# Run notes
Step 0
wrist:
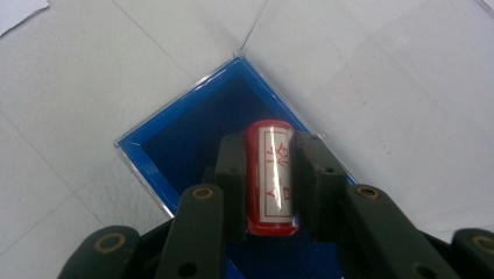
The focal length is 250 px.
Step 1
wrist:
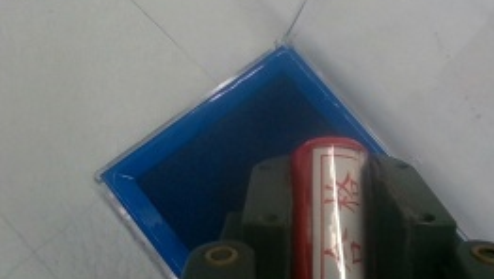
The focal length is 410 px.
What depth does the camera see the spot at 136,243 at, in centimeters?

Approx. 15.3 cm

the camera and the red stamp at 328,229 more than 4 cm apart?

Yes

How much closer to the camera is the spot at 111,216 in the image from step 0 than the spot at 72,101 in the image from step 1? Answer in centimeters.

3.4 cm

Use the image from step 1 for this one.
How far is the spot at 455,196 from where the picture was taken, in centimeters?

Approx. 15.5 cm

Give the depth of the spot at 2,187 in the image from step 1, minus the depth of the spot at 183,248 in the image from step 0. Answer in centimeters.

10.9 cm

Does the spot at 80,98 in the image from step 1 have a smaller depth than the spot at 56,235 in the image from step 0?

No

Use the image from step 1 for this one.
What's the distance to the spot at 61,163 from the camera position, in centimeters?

Approx. 16.3 cm

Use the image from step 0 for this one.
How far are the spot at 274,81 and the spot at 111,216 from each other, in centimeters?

Approx. 12.3 cm

